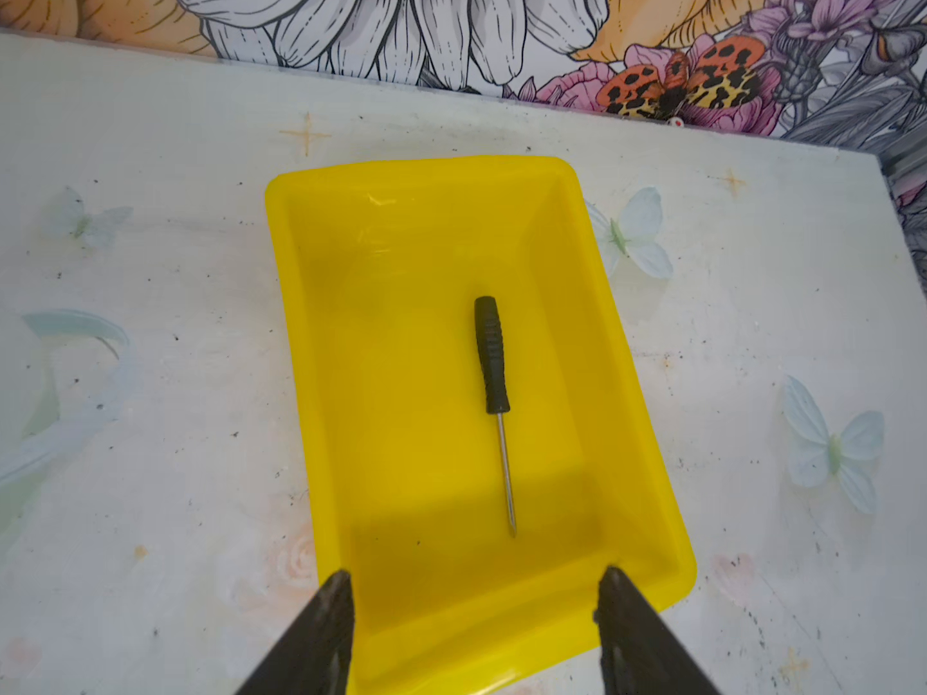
Q: displacement to the yellow bin seen at <286, 257>, fingertip origin, gripper axes
Answer in a sentence.
A: To bring the fingertips to the yellow bin seen at <286, 257>, the gripper must move 9.4 centimeters left, 3.0 centimeters up and 15.4 centimeters forward.
Q: What distance lies between the screwdriver seen at <495, 380> and the tips of the gripper? Answer in a sentence.
A: The gap from the gripper tips to the screwdriver seen at <495, 380> is around 19.1 centimeters.
